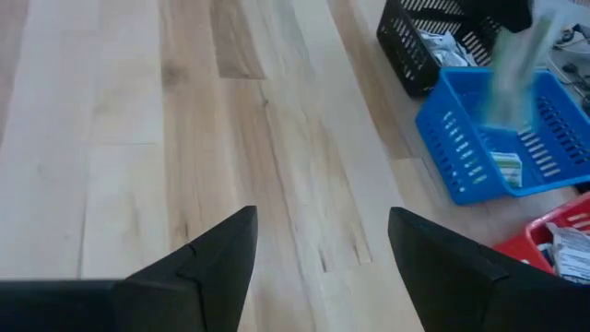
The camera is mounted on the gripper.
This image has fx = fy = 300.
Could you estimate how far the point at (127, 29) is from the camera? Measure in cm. ~23.9cm
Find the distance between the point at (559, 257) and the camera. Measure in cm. ~24.2cm
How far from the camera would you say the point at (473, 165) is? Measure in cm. ~22.8cm
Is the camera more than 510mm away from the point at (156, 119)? no
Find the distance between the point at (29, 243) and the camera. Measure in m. ~0.156m
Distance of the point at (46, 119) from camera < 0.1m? no
